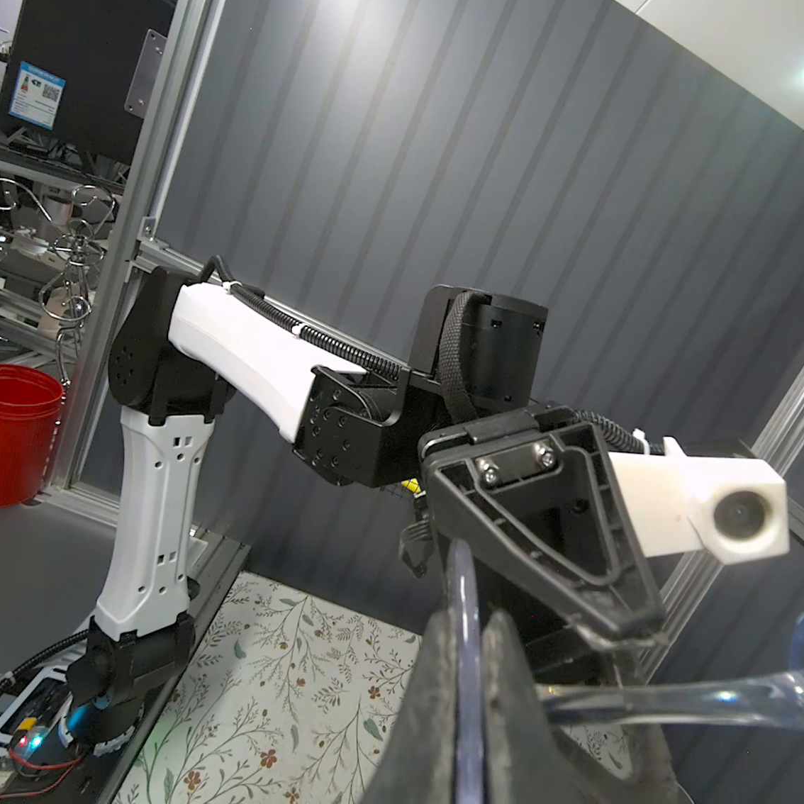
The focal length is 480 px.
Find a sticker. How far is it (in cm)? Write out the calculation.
Location: (37, 96)
Endpoints: (29, 121), (43, 71)
Size in pixels = √((43 − 29)² + (121 − 71)²) = 52 px
True size ≈ 6.5 cm
Distance = focal length × true size / size in pixels = 480 × 6.5 / 52 = 60.0 cm
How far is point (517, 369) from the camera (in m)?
0.26
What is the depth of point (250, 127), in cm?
64.5
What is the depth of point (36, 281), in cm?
103.8
